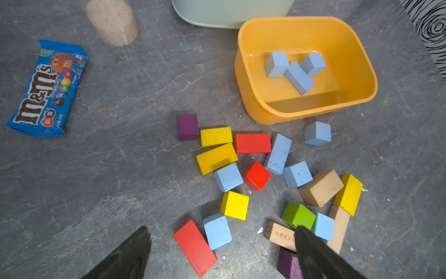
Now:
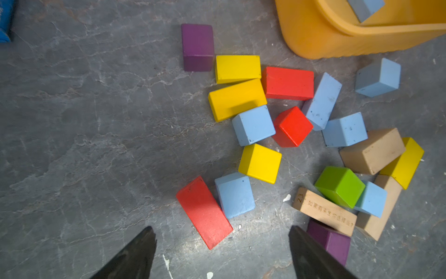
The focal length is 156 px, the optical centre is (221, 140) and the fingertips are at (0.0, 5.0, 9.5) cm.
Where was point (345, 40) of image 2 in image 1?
[282, 118]
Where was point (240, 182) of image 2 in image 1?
[219, 221]
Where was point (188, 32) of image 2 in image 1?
[181, 120]
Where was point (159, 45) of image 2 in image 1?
[161, 125]
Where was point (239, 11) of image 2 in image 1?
[215, 97]
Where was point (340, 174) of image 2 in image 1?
[295, 208]
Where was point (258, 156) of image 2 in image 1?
[232, 200]
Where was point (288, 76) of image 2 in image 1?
[252, 139]
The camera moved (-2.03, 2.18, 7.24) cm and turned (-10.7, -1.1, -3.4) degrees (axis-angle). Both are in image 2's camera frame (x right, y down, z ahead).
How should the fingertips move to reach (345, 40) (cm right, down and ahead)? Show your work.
In image 1: (282, 118)
Lens distortion: small
Corrected for the turn = (282, 118) rotated by (10.7, 1.1, 3.4) degrees = (290, 91)
Shift in x = 290 − 345 = -55 px
Pixels from centre = 290 − 221 = 69 px
Depth = (focal length × move right − pixels from centre × move ahead) ÷ shift = (156 × (-2.03) − 69 × 7.24) ÷ (-55) = (-316.68 − 499.56) ÷ (-55) = -816.24 ÷ (-55) = 14.8 cm
Right of the camera ≈ 11.8 cm
Down from the camera ≈ -8.9 cm
Offset = (right, down, depth) − fingertips = (11.8, -8.9, 14.8) − (0.0, 5.0, 9.5) = (11.8, -13.9, 5.3) cm
Between the fingers? no
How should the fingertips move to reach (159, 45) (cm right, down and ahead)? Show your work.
In image 1: (161, 125)
Lens distortion: small, but non-square pixels can throw off triangulation
Depth ≈ 16.6 cm
Right of the camera ≈ -6.7 cm
Down from the camera ≈ -9.4 cm
Offset = (right, down, depth) − fingertips = (-6.7, -9.4, 16.6) − (0.0, 5.0, 9.5) = (-6.7, -14.4, 7.1) cm
Between the fingers? no
